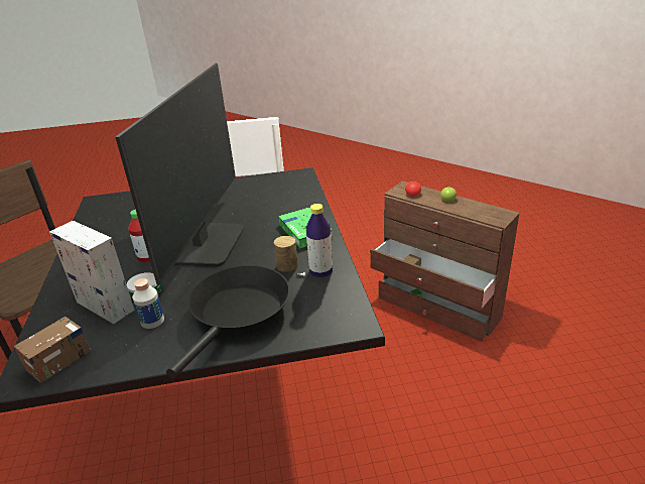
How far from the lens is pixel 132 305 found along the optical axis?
1.272 m

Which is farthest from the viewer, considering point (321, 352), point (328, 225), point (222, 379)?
point (222, 379)

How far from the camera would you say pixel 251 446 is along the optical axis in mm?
1952

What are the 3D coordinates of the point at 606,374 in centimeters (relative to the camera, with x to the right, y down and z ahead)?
(117.2, 54.7, 214.8)

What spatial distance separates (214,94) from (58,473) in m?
1.480

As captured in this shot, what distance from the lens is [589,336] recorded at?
2341 millimetres

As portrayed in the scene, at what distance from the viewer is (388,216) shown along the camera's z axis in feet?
7.941

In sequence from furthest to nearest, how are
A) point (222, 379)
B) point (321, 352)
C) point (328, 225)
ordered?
point (222, 379) → point (328, 225) → point (321, 352)

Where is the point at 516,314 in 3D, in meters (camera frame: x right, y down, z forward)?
(0.931, 0.346, 2.495)

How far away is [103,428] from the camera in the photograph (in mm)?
2061

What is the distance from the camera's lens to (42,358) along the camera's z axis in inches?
42.40

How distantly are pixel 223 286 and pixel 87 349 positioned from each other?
342 mm

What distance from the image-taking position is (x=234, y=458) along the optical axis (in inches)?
75.27

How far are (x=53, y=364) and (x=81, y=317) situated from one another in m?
0.187

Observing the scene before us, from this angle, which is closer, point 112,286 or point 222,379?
point 112,286

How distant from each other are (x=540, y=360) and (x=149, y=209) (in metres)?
1.797

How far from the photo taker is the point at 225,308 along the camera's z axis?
4.144 ft

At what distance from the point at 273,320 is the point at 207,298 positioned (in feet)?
0.638

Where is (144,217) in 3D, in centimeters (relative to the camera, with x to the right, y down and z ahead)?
(-39.4, -5.5, 115.3)

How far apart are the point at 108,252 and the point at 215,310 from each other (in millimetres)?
278

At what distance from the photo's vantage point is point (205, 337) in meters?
1.105

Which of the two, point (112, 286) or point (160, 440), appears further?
point (160, 440)
